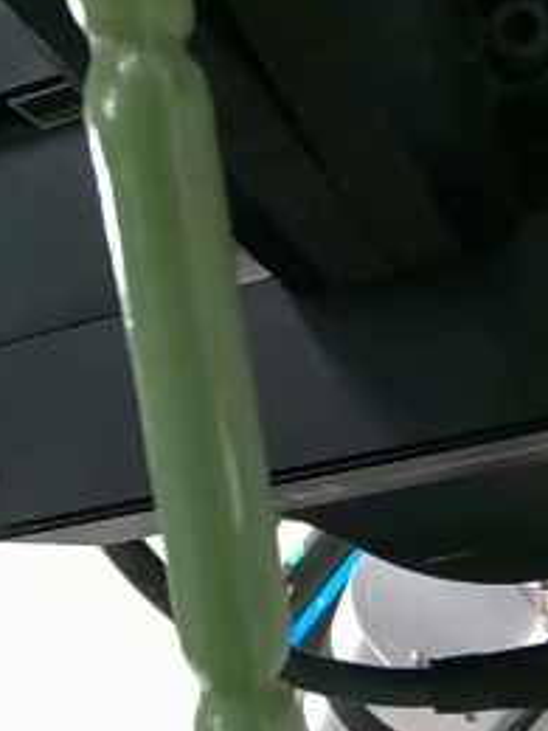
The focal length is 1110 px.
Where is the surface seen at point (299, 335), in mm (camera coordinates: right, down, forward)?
(2, -3, 101)

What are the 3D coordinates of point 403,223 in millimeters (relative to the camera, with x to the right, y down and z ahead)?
(10, -12, 89)

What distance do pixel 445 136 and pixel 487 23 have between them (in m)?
0.02

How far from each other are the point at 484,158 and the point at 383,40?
22mm

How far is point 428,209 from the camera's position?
0.09 metres

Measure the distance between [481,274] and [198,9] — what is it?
4.4 centimetres

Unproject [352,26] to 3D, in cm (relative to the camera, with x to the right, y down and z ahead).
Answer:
(0.5, -2.0, 6.5)

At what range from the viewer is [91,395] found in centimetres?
10.6

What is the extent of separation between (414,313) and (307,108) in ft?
0.10

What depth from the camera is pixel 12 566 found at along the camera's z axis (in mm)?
2638

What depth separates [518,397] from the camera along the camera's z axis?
0.307 ft

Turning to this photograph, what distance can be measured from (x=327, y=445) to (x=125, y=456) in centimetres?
1.9

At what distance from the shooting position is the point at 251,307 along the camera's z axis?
0.10 meters

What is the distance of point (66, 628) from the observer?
2.59 metres

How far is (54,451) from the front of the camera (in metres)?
0.11

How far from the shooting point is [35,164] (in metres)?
0.12

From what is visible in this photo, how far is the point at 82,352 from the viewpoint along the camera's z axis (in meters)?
0.11
